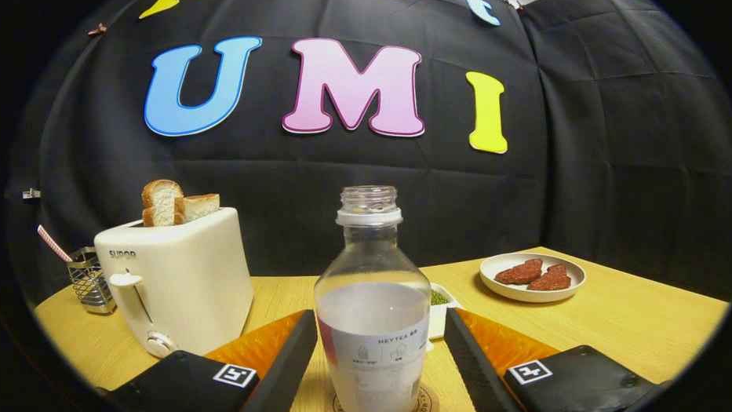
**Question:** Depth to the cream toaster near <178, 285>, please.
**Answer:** about 156 millimetres

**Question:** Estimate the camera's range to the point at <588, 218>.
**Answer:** about 697 millimetres

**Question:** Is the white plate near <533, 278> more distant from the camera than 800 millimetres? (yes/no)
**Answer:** no

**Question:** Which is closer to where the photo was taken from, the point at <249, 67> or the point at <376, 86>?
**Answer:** the point at <249, 67>

